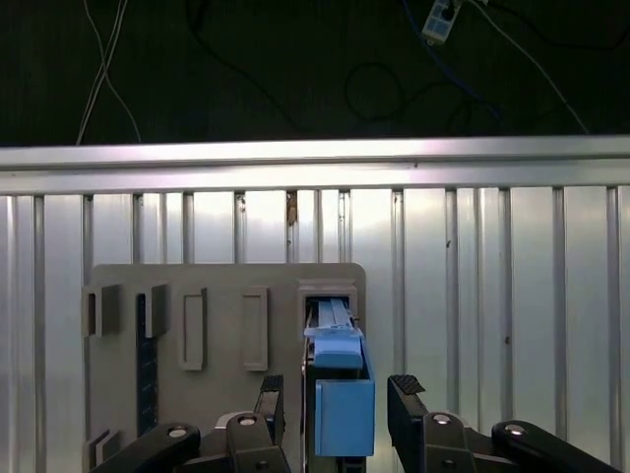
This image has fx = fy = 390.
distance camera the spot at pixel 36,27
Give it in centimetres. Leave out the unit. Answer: 117.1
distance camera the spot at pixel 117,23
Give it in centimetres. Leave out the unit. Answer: 116.0
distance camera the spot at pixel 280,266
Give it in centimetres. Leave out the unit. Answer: 29.0
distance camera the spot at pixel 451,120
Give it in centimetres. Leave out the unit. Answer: 112.1
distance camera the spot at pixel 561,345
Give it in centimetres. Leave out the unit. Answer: 29.0
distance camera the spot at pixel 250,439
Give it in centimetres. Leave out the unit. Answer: 10.1
